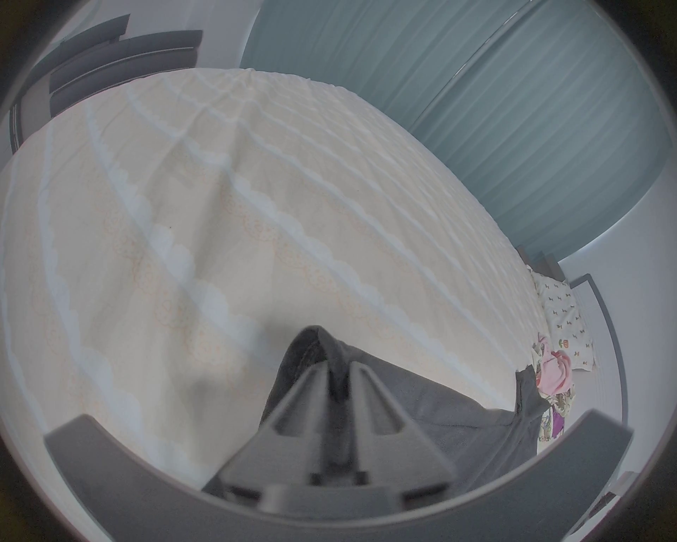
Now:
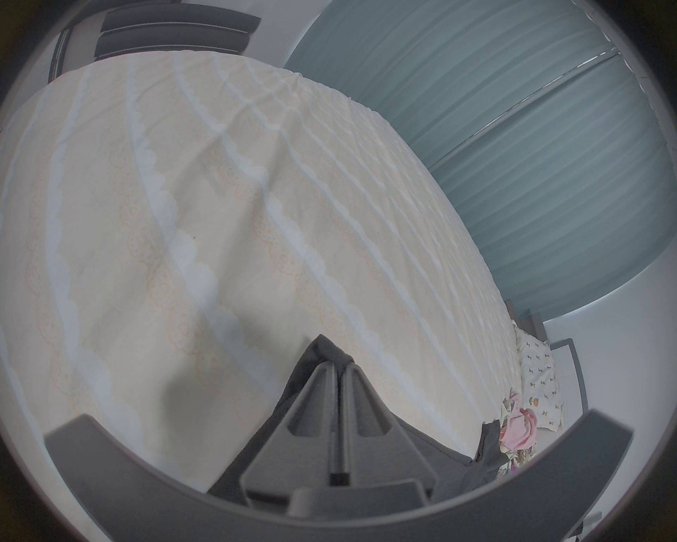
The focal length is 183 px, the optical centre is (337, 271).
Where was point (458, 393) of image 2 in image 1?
[482, 341]
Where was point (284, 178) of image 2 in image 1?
[249, 159]
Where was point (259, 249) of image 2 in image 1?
[232, 223]
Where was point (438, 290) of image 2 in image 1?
[438, 239]
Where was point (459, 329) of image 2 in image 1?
[470, 275]
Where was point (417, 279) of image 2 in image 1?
[411, 230]
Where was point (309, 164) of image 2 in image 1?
[274, 143]
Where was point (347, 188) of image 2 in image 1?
[317, 157]
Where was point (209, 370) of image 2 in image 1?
[198, 344]
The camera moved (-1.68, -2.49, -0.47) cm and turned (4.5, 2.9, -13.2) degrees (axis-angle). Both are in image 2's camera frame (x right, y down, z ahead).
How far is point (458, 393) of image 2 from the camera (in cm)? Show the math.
In image 1: (482, 341)
Lens distortion: too large to triangulate
Depth ≈ 20.3 cm
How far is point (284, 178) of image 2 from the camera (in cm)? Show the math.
In image 1: (249, 159)
Lens distortion: too large to triangulate
Depth ≈ 15.7 cm
